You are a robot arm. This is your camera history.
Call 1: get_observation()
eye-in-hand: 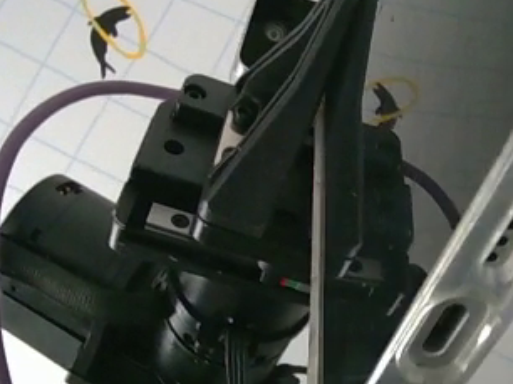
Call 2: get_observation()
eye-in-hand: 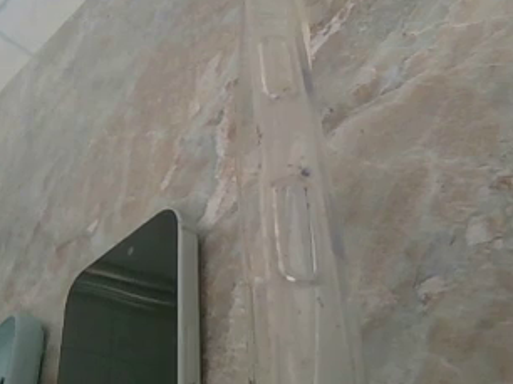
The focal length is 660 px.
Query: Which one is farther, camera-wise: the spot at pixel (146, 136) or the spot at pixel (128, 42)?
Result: spot at pixel (128, 42)
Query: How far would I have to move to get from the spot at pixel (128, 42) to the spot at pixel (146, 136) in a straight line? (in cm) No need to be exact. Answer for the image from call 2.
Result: 9
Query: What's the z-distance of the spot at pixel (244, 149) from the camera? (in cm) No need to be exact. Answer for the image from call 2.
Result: 22
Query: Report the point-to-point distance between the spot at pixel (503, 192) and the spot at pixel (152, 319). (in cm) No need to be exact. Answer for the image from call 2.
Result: 12
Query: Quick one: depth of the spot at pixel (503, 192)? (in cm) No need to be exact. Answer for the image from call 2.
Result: 14
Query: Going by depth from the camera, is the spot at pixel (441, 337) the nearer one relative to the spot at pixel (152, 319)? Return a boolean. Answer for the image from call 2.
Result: True
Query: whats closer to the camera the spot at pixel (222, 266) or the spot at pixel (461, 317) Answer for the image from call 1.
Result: spot at pixel (461, 317)
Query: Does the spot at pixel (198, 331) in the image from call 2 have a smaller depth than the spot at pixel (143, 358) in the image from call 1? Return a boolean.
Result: True
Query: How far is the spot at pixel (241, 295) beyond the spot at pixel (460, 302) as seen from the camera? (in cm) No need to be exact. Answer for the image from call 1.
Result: 15
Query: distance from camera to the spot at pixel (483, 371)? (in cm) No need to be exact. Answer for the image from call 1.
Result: 74
